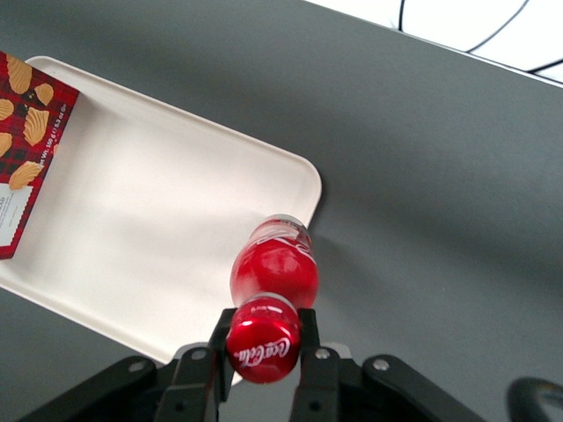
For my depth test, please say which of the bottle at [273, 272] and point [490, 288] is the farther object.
point [490, 288]
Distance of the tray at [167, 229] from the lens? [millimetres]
375 millimetres
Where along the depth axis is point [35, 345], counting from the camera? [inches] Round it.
15 inches
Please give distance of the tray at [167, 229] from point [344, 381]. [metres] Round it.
0.32 metres
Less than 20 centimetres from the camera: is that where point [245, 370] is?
yes
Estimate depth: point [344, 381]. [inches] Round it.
4 inches
